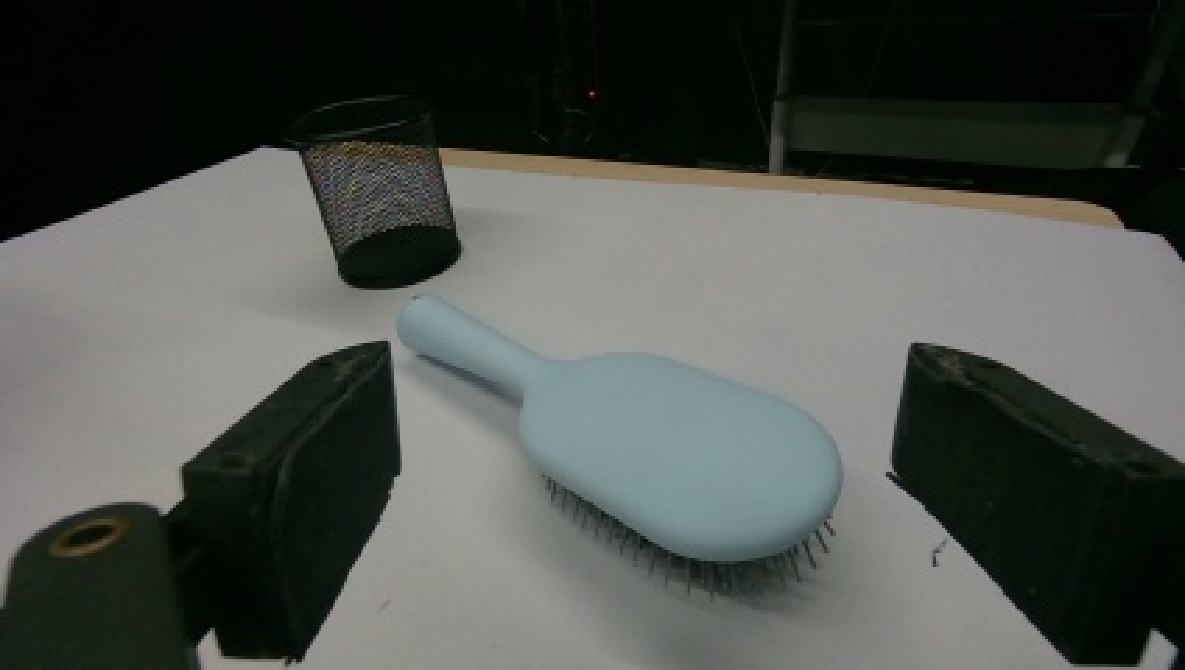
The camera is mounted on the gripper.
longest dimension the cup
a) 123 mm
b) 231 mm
a)
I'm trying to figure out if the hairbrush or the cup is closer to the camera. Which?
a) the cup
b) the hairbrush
b)
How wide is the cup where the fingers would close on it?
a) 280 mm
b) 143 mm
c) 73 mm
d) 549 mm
c)
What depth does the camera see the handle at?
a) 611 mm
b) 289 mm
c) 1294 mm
b)
